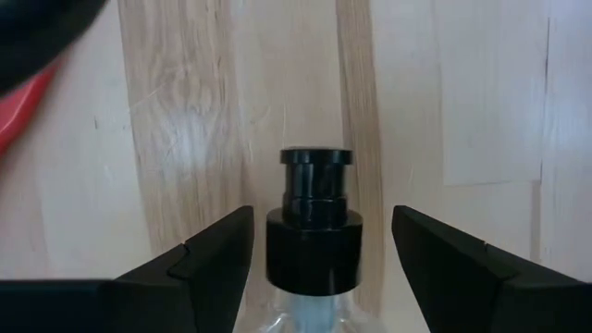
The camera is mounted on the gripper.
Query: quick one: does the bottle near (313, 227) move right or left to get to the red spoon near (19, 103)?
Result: Left.
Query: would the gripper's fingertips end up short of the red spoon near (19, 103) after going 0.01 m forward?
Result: Yes.
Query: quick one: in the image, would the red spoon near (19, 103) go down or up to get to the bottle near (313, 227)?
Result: Down.
